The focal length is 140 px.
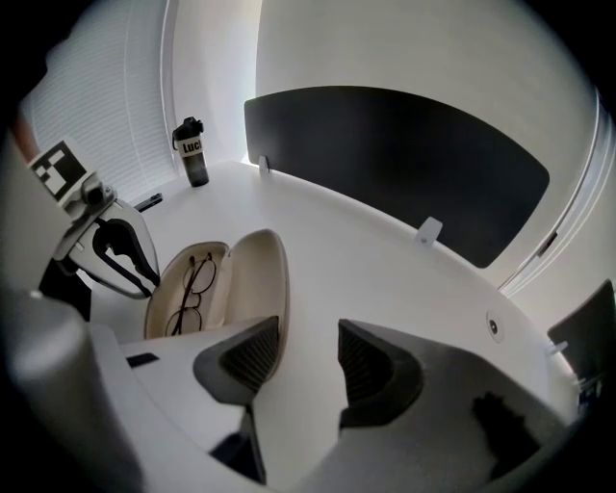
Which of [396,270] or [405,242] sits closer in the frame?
[396,270]

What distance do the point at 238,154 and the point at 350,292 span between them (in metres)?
0.881

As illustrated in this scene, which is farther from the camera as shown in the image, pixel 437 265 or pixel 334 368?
pixel 437 265

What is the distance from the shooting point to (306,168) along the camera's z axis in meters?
0.373

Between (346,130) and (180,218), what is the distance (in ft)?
1.369

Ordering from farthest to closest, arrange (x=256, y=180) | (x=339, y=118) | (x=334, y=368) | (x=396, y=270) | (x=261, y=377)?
1. (x=256, y=180)
2. (x=339, y=118)
3. (x=396, y=270)
4. (x=334, y=368)
5. (x=261, y=377)

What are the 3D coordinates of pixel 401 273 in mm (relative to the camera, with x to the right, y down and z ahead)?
(150, 47, 209)

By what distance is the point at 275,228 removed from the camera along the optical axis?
26.2 cm

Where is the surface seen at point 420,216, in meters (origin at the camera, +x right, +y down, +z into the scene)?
(0.227, -0.059, 0.252)

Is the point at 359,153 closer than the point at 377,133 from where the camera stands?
No

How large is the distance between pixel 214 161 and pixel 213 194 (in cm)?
45.4

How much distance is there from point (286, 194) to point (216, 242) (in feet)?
0.753

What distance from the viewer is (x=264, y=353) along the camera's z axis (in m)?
0.076

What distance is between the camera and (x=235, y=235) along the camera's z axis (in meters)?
0.242

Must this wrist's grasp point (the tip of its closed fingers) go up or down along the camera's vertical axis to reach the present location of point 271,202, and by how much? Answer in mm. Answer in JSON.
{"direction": "up", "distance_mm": 153}

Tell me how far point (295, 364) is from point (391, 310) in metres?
0.133

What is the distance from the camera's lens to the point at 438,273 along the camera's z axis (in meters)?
0.211

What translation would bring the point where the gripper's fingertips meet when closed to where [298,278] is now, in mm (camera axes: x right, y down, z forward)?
(-6, -7, 87)

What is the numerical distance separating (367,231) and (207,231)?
0.311 meters

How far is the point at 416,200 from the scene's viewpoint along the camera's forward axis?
24.2 cm

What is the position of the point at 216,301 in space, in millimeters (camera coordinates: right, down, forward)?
(-102, 62, 138)

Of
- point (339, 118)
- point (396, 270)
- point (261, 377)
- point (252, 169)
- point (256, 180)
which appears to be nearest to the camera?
point (261, 377)

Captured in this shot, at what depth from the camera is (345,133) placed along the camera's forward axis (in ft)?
0.843

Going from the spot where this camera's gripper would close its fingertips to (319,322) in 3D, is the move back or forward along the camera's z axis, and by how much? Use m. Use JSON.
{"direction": "forward", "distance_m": 0.048}

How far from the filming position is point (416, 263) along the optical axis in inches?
8.90

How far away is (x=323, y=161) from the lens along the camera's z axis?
328 millimetres

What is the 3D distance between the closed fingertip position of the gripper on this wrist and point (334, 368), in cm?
8.0
